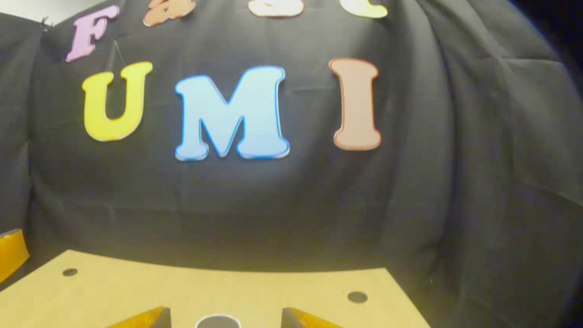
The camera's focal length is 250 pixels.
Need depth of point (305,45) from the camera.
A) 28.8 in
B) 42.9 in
A
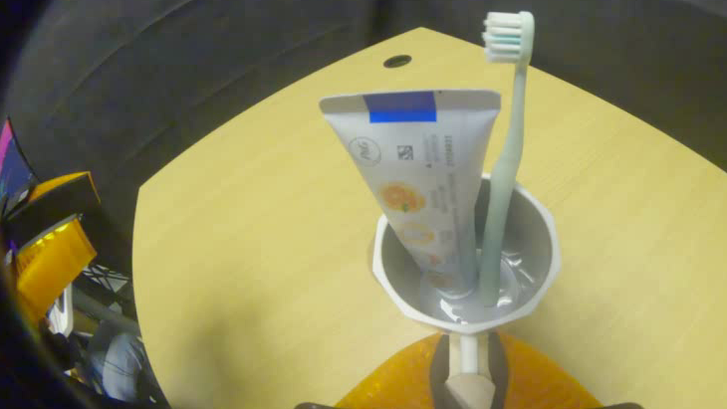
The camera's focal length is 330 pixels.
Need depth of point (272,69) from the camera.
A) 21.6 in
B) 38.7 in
B
